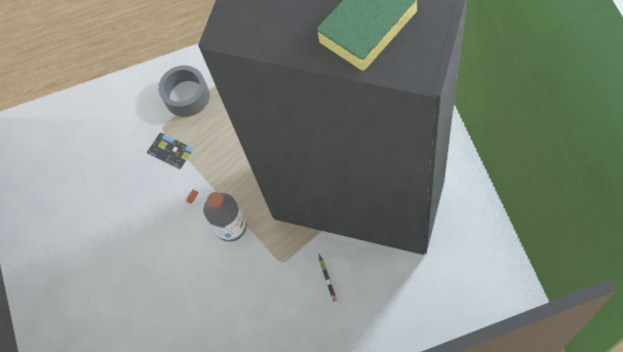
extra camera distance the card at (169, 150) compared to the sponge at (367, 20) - 0.71 metres
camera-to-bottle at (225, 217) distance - 1.51 metres
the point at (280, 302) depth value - 1.55 metres
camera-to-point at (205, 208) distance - 1.52 metres
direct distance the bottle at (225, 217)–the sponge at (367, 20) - 0.62 metres
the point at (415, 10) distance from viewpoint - 1.03 metres
